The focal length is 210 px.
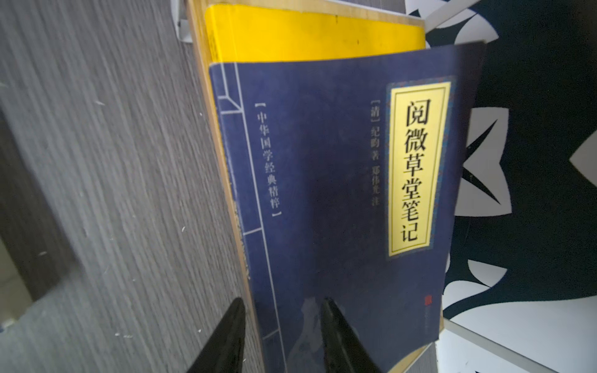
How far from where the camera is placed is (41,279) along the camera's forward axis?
0.337 feet

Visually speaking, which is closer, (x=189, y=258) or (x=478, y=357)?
(x=189, y=258)

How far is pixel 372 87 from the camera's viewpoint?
0.106 m

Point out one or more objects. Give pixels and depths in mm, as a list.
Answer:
- long yellow label [418,168]: 121 mm
- plain yellow book [307,35]: 107 mm

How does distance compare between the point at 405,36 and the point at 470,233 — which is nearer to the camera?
the point at 405,36

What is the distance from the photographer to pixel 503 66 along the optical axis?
20.8 cm

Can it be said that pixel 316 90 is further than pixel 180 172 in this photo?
No

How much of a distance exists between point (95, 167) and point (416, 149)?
17.5 cm

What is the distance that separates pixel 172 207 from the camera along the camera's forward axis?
0.129m

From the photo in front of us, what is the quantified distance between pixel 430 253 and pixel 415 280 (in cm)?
2.0

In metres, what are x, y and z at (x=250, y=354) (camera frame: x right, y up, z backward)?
(-0.026, -0.118, -0.159)

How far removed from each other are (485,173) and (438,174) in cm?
17.9

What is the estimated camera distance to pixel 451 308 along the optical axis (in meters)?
0.306

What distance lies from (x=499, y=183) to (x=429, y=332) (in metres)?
0.184

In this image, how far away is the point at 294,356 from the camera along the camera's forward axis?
0.110 meters

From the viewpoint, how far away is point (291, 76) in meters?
0.094

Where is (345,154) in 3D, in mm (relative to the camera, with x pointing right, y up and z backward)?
(31, 16, -108)

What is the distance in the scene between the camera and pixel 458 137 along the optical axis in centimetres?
12.1
